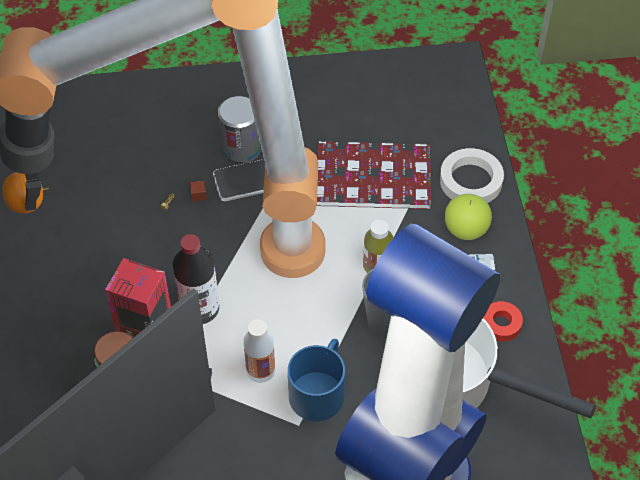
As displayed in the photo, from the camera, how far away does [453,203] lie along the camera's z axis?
2.183 m

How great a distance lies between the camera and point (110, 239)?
2220 mm

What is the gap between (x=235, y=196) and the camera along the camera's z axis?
2.264 meters

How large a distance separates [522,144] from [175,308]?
1.978 m

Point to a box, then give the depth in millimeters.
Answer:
[136, 296], 1923 millimeters

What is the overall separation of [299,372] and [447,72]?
733mm

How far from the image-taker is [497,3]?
12.275 ft

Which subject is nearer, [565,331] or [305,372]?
[305,372]

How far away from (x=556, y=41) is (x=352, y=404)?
5.925 ft

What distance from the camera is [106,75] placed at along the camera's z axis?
2.444 m

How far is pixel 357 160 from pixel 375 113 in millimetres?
131

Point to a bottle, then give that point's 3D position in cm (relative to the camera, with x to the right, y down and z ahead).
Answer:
(375, 243), at (9.3, 0.6, 210.4)

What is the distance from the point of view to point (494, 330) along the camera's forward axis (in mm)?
2089

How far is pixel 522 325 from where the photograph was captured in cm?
211.7

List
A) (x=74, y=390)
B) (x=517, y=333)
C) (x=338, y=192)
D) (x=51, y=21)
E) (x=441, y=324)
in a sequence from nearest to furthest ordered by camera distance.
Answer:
(x=441, y=324) < (x=74, y=390) < (x=517, y=333) < (x=338, y=192) < (x=51, y=21)

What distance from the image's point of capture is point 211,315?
2110 mm

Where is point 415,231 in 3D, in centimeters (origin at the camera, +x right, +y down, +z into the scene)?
(10.8, -1.0, 142.3)

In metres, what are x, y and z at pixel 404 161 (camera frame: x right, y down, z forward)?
(0.154, -0.144, 2.303)

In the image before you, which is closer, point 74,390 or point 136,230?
point 74,390
